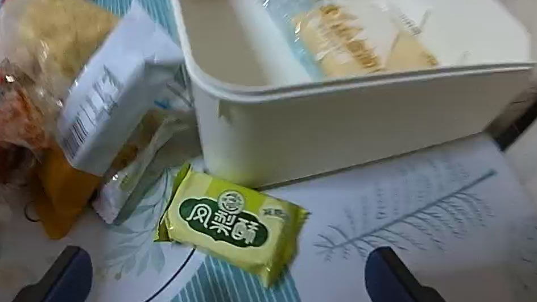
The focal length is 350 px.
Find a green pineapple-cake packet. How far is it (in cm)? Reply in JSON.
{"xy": [233, 223], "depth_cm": 16.6}
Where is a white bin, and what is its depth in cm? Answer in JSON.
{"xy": [341, 112], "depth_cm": 13.7}
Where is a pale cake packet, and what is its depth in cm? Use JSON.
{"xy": [347, 32], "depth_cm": 24.3}
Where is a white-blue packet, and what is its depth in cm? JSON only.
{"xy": [119, 95], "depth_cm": 15.1}
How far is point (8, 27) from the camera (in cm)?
17.8
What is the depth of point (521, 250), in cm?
17.1
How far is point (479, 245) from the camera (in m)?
0.175
